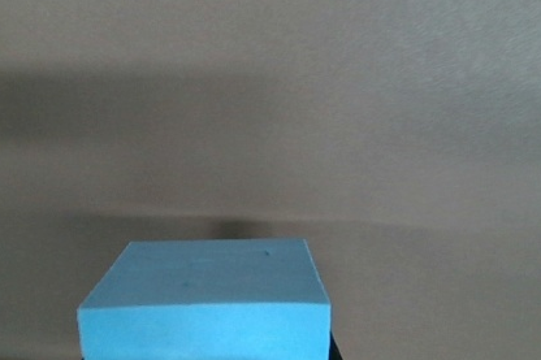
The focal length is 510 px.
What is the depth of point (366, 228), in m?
0.212
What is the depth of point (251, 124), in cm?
20.9
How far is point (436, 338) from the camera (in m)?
0.218
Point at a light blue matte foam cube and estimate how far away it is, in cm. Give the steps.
Location: (207, 333)
Opposite edges: (85, 358), (327, 358)
Size in the image = 327 − 85 = 242 px
True size ≈ 5.9 cm
Depth = focal length × true size ÷ size in the image = 510 × 5.9 ÷ 242 = 12.4 cm
